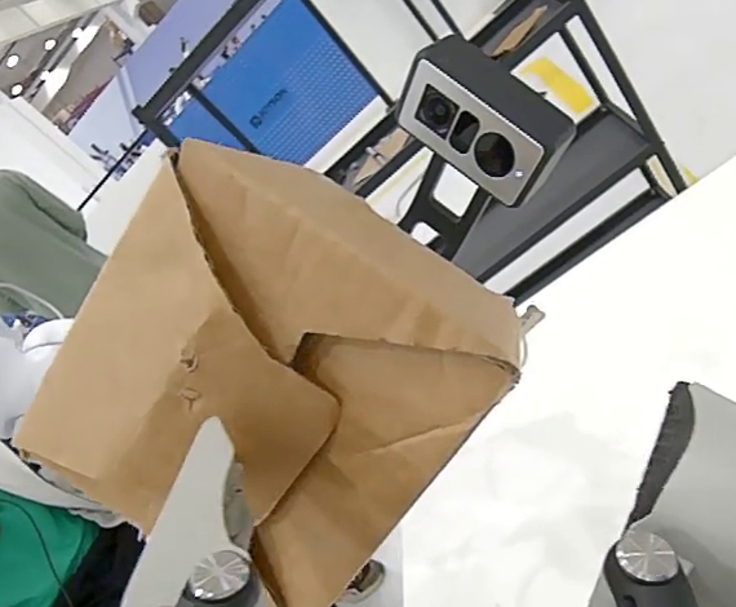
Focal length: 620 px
- depth at the point at (255, 49): 2.886 meters
- distance camera to the carton at (280, 341): 0.122 meters
- distance the point at (448, 596) to the carton at (280, 341): 0.408 meters
- front-most of the point at (270, 35), the point at (240, 586): the point at (240, 586)
